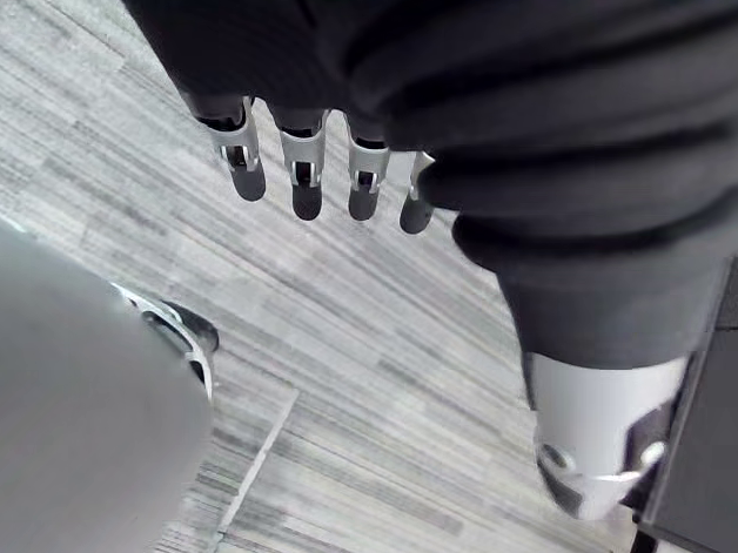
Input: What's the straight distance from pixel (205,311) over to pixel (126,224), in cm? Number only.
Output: 17.2
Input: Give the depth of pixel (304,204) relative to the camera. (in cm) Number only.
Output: 18.6
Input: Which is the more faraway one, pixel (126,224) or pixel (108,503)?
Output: pixel (126,224)
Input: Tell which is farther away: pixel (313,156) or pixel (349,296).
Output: pixel (349,296)
